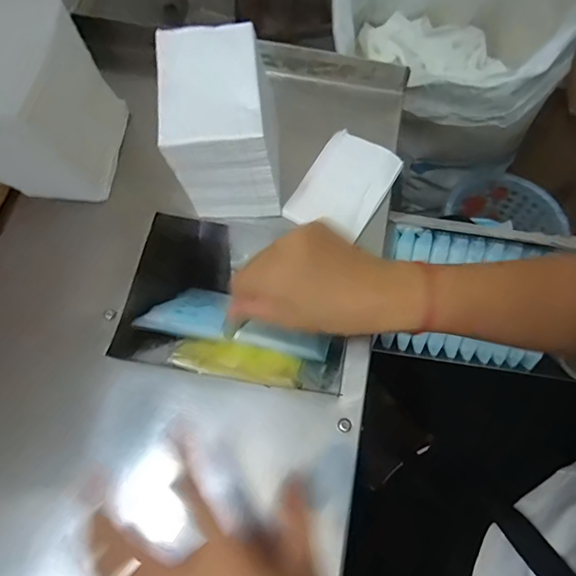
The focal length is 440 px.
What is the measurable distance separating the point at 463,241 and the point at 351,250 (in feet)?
0.525

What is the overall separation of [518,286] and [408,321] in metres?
0.079

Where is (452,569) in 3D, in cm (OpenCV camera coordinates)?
(22.3, 38.0, 55.3)

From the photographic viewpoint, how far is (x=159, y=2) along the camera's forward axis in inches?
58.50

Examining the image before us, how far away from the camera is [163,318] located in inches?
14.49

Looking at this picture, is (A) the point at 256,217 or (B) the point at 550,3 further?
(B) the point at 550,3

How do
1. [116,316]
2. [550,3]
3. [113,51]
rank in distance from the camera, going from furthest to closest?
1. [550,3]
2. [113,51]
3. [116,316]

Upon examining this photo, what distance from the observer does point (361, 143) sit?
0.389 meters

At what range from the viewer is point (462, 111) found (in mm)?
635

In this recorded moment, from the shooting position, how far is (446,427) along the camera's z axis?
64.4 centimetres

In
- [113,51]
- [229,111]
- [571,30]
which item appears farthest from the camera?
[571,30]

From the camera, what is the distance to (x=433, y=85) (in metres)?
0.624

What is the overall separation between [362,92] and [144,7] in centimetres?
136.8

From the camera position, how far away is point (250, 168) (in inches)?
12.47

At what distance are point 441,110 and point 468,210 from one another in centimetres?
41.5

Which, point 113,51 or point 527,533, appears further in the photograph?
point 113,51

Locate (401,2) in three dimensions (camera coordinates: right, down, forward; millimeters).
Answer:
(218, -538, 841)

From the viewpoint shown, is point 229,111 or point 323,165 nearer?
point 229,111

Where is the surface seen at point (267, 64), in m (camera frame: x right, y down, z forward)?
(-0.018, -0.215, 0.437)

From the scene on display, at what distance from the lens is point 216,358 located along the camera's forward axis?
13.71 inches

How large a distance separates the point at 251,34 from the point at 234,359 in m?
0.237

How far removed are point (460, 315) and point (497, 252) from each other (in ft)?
0.449

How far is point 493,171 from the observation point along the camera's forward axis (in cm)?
92.9
